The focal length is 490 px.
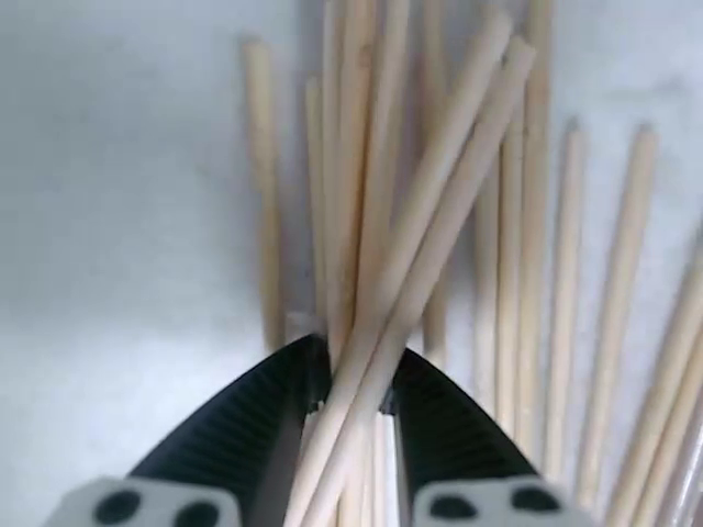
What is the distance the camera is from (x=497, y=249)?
0.126 m

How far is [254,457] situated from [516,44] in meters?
0.099

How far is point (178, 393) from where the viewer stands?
0.130 meters

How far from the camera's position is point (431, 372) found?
4.48 inches

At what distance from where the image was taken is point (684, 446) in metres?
0.148

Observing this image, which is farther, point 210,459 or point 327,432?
point 327,432

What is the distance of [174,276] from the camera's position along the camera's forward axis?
0.121 metres

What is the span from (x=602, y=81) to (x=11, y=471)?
18.1cm

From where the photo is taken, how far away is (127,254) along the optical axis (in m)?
0.118

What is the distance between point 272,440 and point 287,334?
41 mm

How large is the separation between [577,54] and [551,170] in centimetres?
2.7

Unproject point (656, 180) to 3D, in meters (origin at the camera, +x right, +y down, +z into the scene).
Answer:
(0.074, -0.021, 0.125)

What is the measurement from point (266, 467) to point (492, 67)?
0.090 metres

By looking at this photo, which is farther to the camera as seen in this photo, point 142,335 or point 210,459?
point 142,335

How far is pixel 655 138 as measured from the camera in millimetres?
122

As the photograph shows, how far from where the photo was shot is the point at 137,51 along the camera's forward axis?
0.348 ft

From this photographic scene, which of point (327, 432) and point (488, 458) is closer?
point (488, 458)

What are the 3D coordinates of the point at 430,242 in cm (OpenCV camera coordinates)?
(1.5, -0.5, 11.3)

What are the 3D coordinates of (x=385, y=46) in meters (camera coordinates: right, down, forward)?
(0.005, -0.046, 0.105)

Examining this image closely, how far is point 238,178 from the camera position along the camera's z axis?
0.116 m

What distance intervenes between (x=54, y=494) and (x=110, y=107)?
0.106 metres
